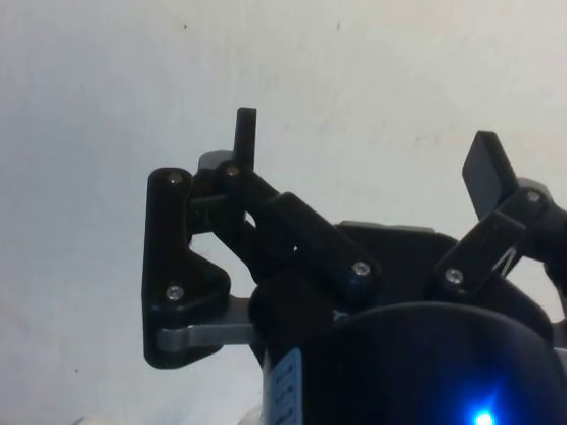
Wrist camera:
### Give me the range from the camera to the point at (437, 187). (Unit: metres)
0.568 metres

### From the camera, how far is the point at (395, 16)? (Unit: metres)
0.478 metres

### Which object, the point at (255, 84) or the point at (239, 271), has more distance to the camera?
the point at (239, 271)

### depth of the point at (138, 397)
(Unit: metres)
0.714 metres

